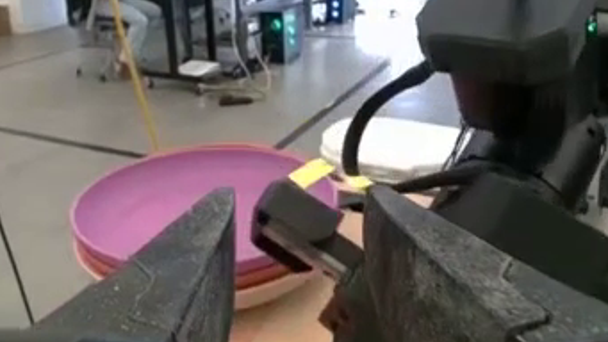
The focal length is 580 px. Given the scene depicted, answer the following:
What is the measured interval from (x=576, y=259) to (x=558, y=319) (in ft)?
0.570

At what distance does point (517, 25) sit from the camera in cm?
22.1

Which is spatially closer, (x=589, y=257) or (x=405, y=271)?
(x=405, y=271)

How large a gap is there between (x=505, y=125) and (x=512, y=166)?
19 millimetres

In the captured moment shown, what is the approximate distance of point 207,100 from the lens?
3985 millimetres

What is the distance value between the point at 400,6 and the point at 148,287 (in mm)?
5494

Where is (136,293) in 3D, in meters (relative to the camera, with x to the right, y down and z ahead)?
(-0.020, 0.014, 0.067)

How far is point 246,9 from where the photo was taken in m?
4.473

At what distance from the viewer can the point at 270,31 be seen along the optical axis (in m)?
4.712

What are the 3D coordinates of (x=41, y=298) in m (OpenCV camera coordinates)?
(-0.926, 0.449, 1.999)

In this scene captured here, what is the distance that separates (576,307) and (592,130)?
0.233 meters

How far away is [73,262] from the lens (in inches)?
86.56

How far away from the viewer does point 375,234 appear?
102mm

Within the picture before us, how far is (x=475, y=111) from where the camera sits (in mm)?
261

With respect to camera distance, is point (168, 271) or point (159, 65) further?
point (159, 65)

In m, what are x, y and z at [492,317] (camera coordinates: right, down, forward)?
(0.020, 0.015, 0.065)

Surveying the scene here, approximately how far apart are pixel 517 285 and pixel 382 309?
0.033 metres

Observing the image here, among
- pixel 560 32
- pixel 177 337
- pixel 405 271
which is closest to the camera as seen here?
pixel 177 337

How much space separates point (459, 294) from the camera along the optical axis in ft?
0.237

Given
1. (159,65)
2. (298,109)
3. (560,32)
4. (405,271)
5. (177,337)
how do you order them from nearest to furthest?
(177,337) → (405,271) → (560,32) → (298,109) → (159,65)

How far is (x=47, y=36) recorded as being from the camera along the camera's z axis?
5818 millimetres

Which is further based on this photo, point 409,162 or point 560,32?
point 409,162

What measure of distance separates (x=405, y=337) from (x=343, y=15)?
5574 mm
